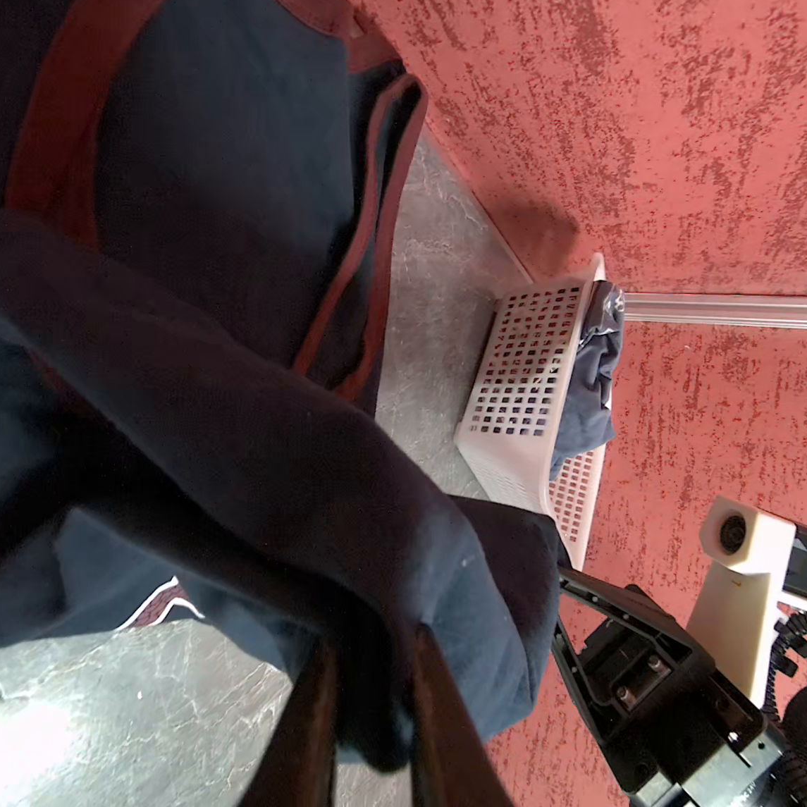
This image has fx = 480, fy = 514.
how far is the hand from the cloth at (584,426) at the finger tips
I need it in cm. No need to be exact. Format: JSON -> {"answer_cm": 42}
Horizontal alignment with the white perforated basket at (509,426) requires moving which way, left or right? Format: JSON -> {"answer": "right"}
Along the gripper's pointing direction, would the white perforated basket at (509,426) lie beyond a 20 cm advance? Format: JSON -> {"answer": true}
